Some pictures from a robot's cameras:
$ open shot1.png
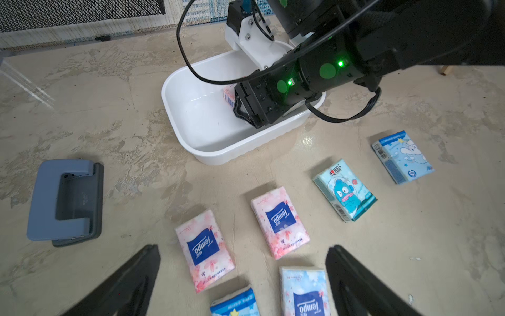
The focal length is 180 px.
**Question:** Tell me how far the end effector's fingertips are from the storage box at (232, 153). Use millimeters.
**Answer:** 161 millimetres

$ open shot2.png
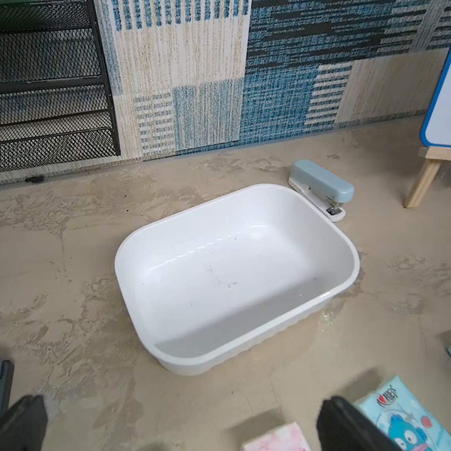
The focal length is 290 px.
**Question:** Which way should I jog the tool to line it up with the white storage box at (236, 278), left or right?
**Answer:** right

